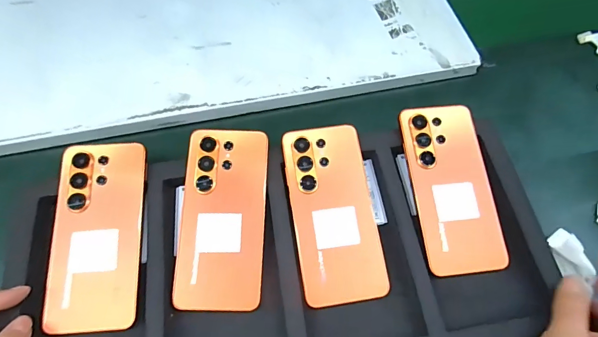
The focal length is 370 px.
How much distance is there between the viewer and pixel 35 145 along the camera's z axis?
0.395m

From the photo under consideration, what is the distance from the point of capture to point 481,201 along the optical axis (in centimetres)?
37.0

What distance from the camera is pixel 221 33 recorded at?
0.475 metres

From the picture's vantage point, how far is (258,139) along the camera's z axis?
1.228 ft

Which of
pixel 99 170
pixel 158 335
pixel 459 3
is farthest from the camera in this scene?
pixel 459 3

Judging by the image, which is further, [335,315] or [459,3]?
[459,3]

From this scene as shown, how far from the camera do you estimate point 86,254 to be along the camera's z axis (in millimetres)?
337

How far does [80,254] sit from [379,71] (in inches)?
14.50

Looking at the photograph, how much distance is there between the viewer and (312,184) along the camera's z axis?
36.4 centimetres

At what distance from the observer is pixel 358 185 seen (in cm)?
36.7

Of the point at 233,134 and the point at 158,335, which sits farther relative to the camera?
the point at 233,134

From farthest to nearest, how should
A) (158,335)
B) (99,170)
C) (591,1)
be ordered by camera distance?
(591,1) > (99,170) > (158,335)

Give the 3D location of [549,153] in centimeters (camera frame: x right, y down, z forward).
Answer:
(28.5, -1.8, 42.3)

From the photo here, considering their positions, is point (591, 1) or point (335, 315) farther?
point (591, 1)

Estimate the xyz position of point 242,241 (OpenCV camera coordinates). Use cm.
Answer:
(-5.3, 6.7, 34.7)

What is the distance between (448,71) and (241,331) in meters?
0.372

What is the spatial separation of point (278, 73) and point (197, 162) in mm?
151

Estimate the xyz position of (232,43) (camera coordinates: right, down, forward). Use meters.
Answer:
(-0.082, -0.156, 0.466)

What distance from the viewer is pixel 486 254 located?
352 mm

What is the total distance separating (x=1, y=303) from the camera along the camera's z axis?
0.300 metres

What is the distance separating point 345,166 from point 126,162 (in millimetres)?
215

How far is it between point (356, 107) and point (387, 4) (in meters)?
0.172

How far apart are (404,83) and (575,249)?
246 mm
